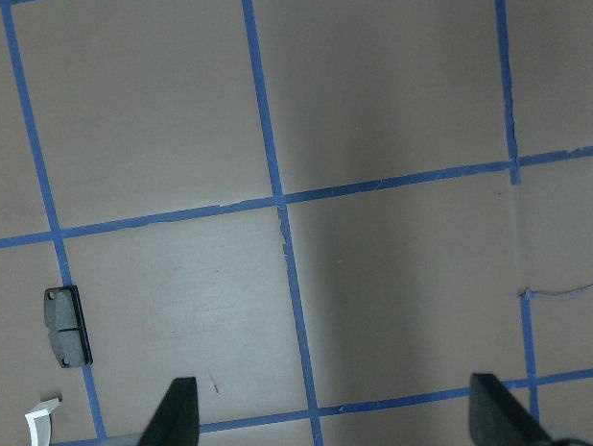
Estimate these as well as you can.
<question>In three-dimensional space, how far apart are pixel (532, 21) and pixel (121, 154)? In millimeters, please.</question>
<answer>431 mm</answer>
<question>i need the depth for pixel (397, 64)
In millimeters, please.</question>
<answer>443 mm</answer>
<question>distance from camera to pixel (534, 330)? In millimeters, please.</question>
<answer>477 mm</answer>
